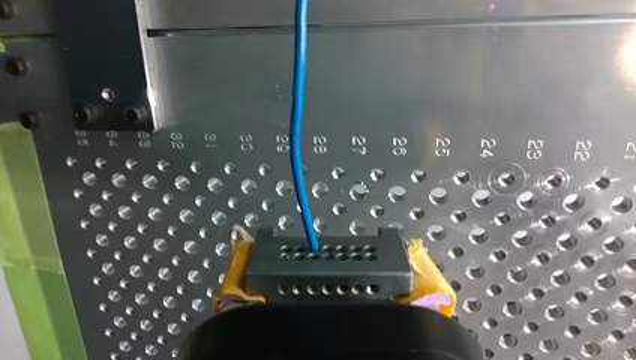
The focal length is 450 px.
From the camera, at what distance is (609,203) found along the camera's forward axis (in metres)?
0.21

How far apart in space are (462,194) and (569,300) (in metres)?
0.08

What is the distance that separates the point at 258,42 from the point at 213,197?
8.8cm

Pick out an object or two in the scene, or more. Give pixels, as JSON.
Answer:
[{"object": "single blue cable", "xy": [297, 113]}]

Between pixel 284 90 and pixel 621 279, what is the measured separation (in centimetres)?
18.7

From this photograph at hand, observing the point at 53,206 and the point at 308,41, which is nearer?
the point at 308,41

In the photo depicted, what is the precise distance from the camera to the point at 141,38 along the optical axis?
22.7 cm

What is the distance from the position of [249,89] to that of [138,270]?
0.464 ft

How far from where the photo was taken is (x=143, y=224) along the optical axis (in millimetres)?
270

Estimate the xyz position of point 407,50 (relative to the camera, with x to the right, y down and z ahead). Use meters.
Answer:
(0.039, -0.064, 0.203)

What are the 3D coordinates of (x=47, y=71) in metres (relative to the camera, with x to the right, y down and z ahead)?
(-0.150, -0.067, 0.249)

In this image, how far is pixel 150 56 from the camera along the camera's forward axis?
0.761ft

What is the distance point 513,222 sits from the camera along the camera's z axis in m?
0.22

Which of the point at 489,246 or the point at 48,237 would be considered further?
the point at 48,237

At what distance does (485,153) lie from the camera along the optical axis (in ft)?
0.69

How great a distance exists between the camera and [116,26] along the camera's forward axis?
227 millimetres

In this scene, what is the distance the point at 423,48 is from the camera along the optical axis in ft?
0.66

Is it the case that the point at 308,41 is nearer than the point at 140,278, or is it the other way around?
the point at 308,41
